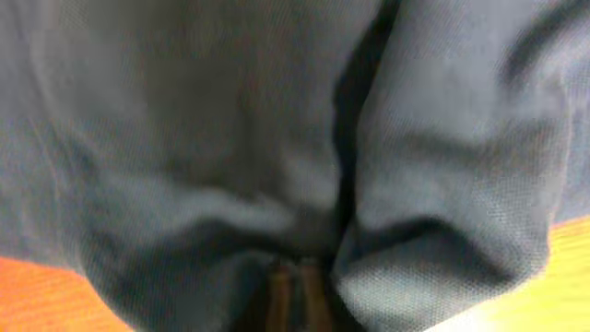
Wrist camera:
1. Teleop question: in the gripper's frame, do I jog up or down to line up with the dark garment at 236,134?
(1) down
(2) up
2
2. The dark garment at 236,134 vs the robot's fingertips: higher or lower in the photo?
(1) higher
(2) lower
1
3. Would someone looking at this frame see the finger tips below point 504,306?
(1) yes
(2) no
2
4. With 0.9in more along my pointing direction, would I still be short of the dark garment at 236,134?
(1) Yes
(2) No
1
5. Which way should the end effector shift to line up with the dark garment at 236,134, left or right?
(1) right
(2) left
2
